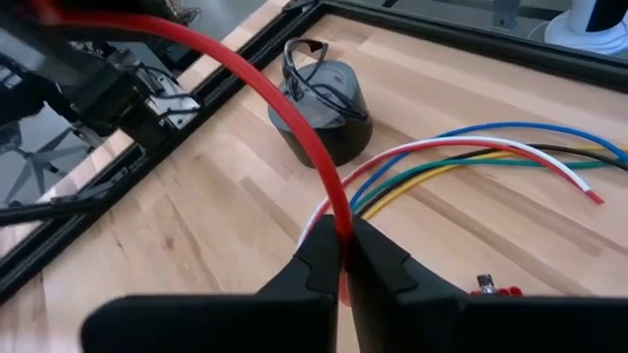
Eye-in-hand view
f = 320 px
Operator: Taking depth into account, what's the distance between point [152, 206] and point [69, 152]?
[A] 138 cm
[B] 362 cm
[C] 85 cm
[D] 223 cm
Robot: D
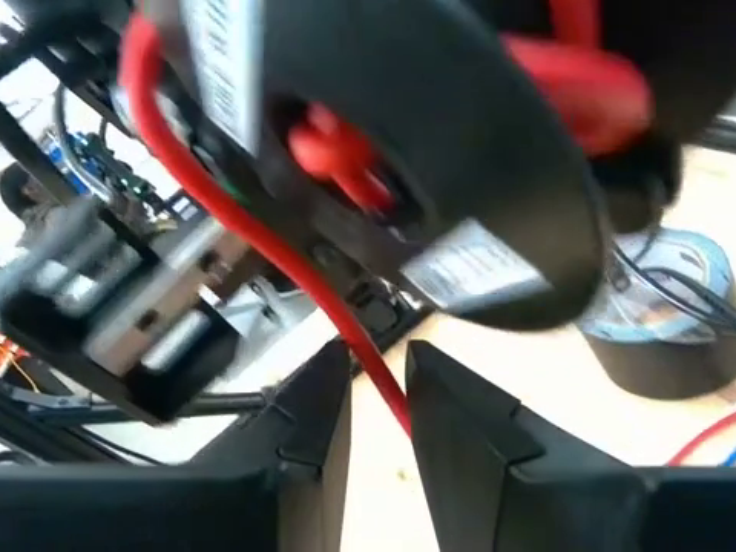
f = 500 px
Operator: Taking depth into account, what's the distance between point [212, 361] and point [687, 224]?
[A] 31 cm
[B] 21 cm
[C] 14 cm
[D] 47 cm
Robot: D
